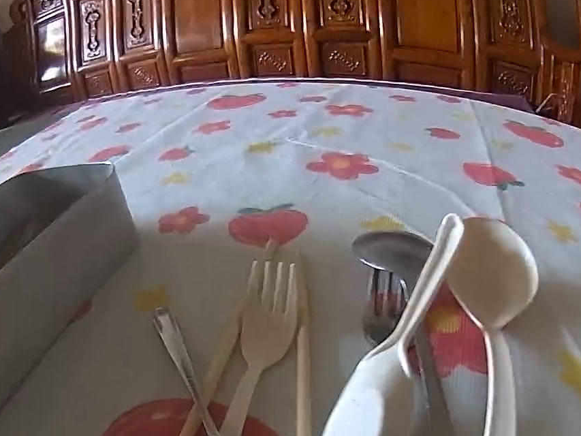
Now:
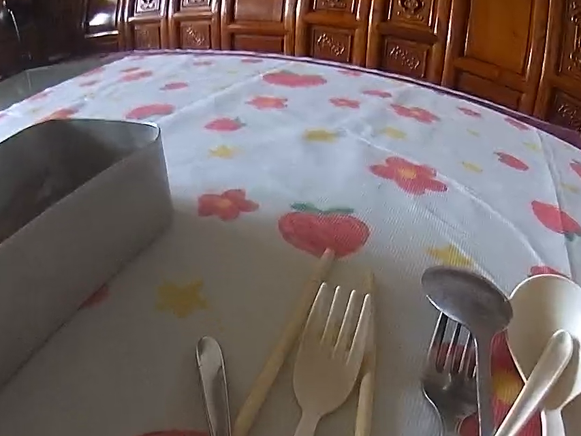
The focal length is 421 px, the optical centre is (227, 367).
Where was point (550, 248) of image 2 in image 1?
[481, 200]
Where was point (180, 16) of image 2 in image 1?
[126, 58]
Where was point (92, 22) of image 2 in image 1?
[44, 78]
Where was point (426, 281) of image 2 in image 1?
[356, 246]
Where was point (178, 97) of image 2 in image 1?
[133, 137]
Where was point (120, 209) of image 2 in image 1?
[90, 236]
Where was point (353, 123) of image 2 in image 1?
[290, 130]
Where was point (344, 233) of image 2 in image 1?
[285, 224]
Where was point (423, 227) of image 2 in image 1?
[356, 206]
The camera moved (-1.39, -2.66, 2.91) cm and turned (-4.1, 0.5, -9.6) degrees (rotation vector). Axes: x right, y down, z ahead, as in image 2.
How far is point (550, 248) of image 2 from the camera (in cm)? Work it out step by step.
In image 1: (481, 200)
Lens distortion: too large to triangulate
Depth ≈ 20.8 cm
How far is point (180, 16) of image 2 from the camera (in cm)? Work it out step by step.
In image 1: (126, 58)
Lens distortion: too large to triangulate
Depth ≈ 107.1 cm
